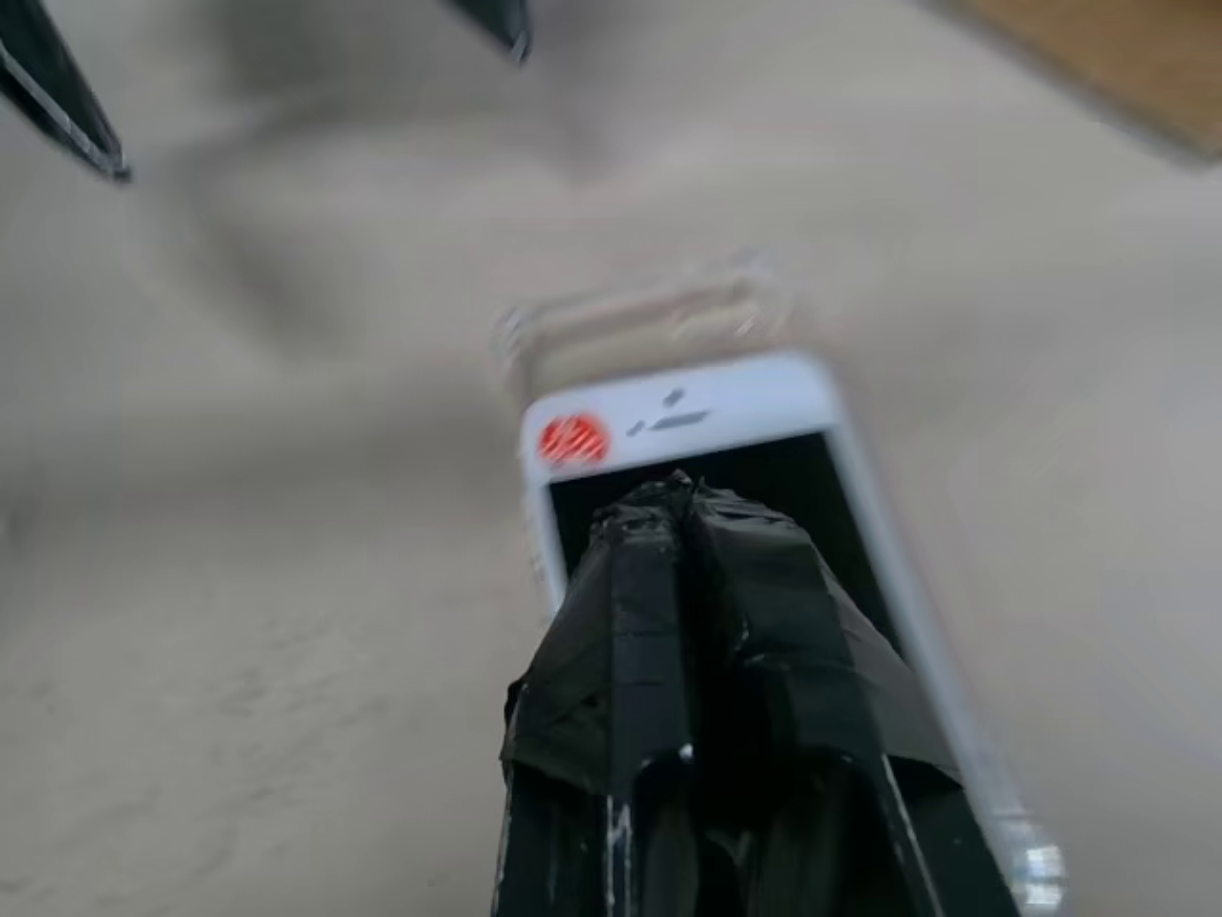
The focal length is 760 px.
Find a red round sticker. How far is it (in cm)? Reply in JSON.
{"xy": [575, 438], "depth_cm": 14.0}
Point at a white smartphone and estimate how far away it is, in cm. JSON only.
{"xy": [757, 428], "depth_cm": 14.0}
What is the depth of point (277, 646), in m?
0.13
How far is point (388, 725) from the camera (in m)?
0.12
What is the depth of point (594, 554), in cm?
8.0
